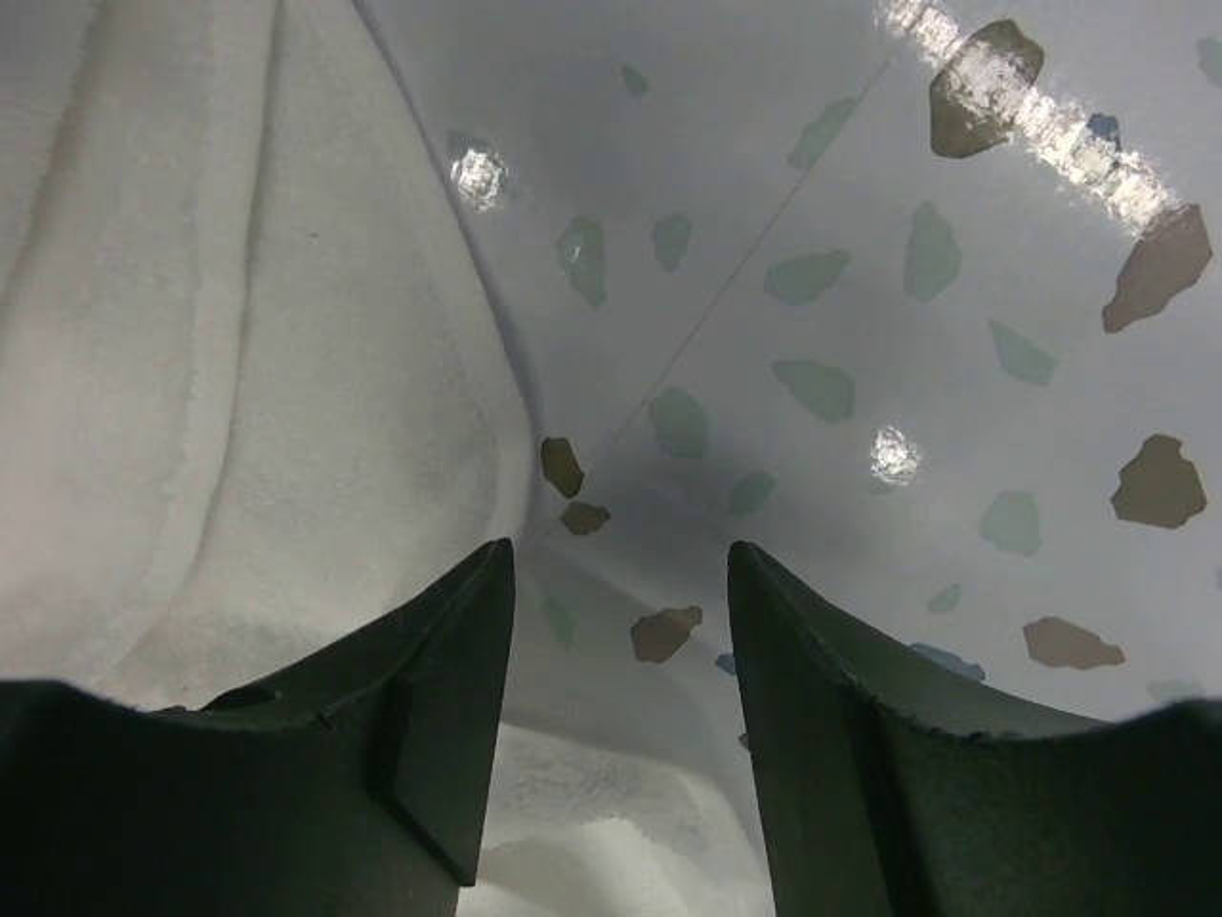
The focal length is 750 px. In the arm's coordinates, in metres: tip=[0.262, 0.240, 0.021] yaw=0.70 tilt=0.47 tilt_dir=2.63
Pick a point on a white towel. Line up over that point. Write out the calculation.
White towel: pixel (264, 428)
Spot straight below the gripper: (629, 532)
Error right in the picture ≈ -0.081 m
Error up in the picture ≈ 0.017 m
Picture right, in the arm's axes = (cos(yaw), sin(yaw)) = (cos(0.70), sin(0.70)) = (0.765, 0.644)
Picture up, in the arm's axes = (-sin(yaw), cos(yaw)) = (-0.644, 0.765)
Move = error right · picture right + error up · picture up = -0.081 · (0.765, 0.644) + 0.017 · (-0.644, 0.765) = (-0.073, -0.039) m
Goal = tip + move = (0.262, 0.240) + (-0.073, -0.039) = (0.189, 0.201) m
Length of the move = √((-0.073)² + (-0.039)²) = 0.083 m
Already lined up (within 0.02 m)? 0.083 ≥ 0.02, so no
